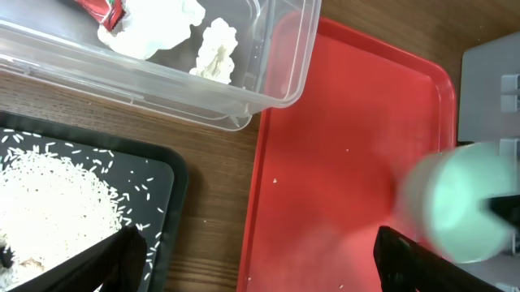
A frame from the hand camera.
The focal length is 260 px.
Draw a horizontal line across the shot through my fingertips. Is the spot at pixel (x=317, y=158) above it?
yes
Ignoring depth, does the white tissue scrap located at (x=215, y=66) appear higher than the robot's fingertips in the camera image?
yes
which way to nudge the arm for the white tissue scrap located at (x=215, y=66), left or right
left
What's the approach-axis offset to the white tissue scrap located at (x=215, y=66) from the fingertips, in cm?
19.3
